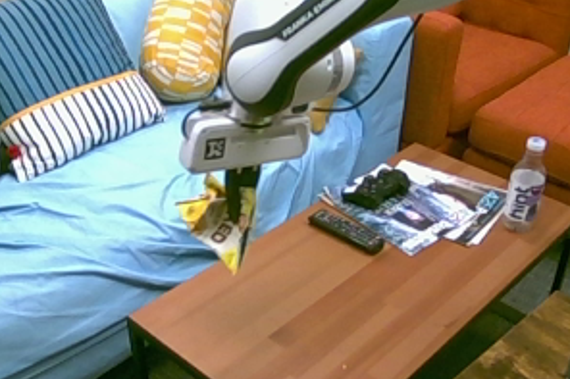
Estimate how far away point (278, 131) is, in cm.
109.6
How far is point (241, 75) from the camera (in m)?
0.884
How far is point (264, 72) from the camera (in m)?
0.869
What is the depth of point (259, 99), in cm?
88.6
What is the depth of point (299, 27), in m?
0.835
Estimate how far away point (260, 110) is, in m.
0.899
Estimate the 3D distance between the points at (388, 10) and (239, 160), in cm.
35.3
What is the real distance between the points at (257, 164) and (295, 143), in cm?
6.6
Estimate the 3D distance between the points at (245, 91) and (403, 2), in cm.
20.7
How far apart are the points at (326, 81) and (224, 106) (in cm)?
16.5
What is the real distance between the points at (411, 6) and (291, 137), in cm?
34.9
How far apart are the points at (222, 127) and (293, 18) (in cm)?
23.6
